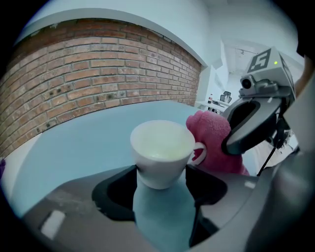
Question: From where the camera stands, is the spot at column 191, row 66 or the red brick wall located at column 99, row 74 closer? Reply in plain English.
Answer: Comparing the spot at column 191, row 66 with the red brick wall located at column 99, row 74, the nearer to the camera is the red brick wall located at column 99, row 74.

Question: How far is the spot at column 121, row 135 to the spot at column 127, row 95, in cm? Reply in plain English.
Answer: The vector from the spot at column 121, row 135 to the spot at column 127, row 95 has a length of 41.4 centimeters.

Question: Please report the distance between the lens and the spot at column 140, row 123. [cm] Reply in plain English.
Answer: Along the camera's viewing axis, the spot at column 140, row 123 is 31.3 centimeters out.

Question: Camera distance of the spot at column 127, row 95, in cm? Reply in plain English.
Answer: Looking through the camera, the spot at column 127, row 95 is about 51.9 centimeters away.

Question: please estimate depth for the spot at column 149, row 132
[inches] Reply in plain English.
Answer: From where the picture was taken, the spot at column 149, row 132 is about 3.3 inches away.

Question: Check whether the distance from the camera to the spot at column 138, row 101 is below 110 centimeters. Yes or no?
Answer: Yes.

